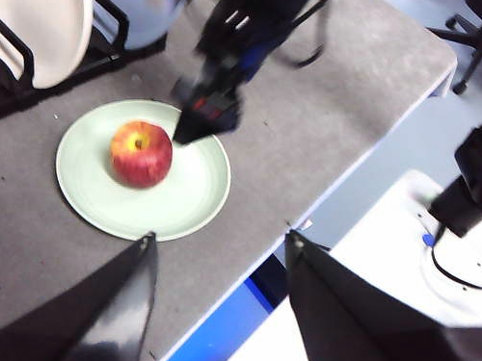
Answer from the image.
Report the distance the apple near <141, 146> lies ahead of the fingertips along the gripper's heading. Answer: About 330 mm, forward only.
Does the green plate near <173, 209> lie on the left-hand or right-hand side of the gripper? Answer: The green plate near <173, 209>? left.
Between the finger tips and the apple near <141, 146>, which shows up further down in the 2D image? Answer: In the 2D image, the finger tips appear further down.
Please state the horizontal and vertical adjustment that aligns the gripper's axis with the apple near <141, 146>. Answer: In the gripper frame, pointing the fingers straight at the apple near <141, 146> calls for a shift of 87 mm left and 82 mm down.
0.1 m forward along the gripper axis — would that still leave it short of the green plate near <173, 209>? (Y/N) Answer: Y.
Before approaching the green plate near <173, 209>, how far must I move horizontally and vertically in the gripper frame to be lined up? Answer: The gripper should go 56 mm left and 160 mm down.
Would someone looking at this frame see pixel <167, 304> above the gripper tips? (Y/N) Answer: N.
